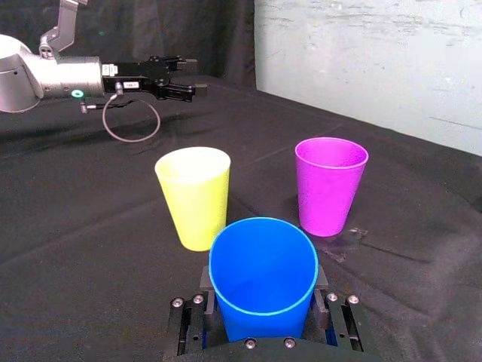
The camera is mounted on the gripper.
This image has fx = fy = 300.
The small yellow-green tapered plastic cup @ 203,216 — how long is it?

96 millimeters.

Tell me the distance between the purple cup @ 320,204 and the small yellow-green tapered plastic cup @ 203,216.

104 millimeters.

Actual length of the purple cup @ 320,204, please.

95 millimeters.

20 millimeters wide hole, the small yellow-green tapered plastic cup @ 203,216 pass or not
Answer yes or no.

No.

